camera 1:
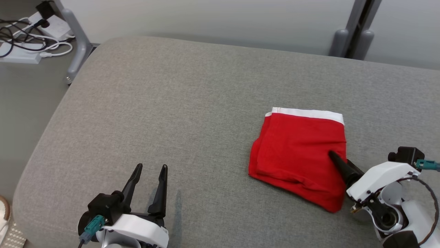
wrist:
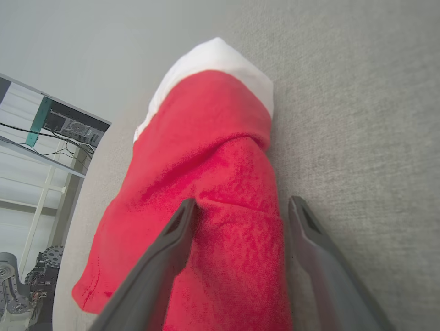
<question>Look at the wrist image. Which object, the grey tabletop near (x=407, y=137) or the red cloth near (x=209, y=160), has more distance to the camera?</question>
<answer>the red cloth</answer>
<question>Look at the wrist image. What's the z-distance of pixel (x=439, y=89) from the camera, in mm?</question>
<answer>~79 mm</answer>
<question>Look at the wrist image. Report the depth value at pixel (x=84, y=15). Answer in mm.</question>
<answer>~575 mm</answer>
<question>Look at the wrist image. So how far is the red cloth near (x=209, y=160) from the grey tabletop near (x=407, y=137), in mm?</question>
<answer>~85 mm</answer>
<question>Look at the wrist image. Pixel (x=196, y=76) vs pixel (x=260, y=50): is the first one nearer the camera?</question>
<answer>yes</answer>
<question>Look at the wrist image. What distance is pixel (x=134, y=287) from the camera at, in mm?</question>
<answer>~64 mm</answer>
